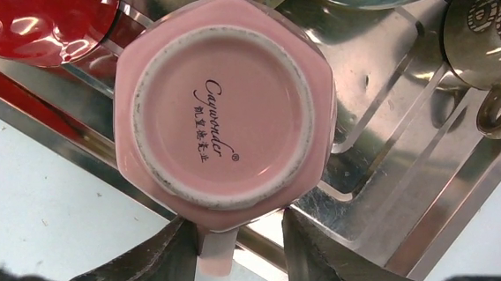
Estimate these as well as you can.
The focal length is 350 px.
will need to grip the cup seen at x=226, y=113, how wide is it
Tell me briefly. Best guess: 6.1 centimeters.
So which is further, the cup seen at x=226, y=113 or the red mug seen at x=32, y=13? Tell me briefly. The red mug, it's more distant.
